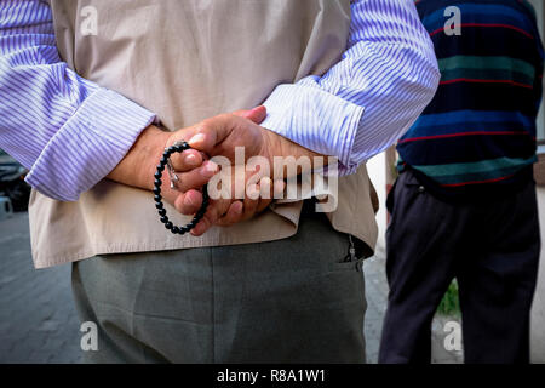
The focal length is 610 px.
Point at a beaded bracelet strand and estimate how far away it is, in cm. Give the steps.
Pixel: (175, 178)
Opposite edges: (167, 147), (183, 233)
Apparent size = √((183 - 167)² + (233 - 147)²) = 87 px
True size ≈ 10.1 cm
Depth = focal length × true size / apparent size = 610 × 10.1 / 87 = 70.8 cm
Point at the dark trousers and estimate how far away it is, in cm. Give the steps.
Pixel: (466, 258)
Opposite edges: (466, 205), (466, 360)
Apparent size = 360 - 205 = 155 px
True size ≈ 36.3 cm
Depth = focal length × true size / apparent size = 610 × 36.3 / 155 = 142.9 cm
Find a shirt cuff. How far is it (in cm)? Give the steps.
Pixel: (89, 146)
Opposite edges: (39, 190), (133, 102)
Apparent size = √((133 - 39)² + (190 - 102)²) = 129 px
True size ≈ 16.2 cm
Depth = focal length × true size / apparent size = 610 × 16.2 / 129 = 76.6 cm
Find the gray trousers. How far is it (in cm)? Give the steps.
Pixel: (228, 303)
Opposite edges: (78, 308), (363, 296)
Apparent size = √((363 - 78)² + (308 - 296)²) = 285 px
True size ≈ 37.5 cm
Depth = focal length × true size / apparent size = 610 × 37.5 / 285 = 80.3 cm
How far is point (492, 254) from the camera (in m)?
1.42
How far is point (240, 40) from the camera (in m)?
0.79
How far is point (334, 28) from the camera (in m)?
0.81
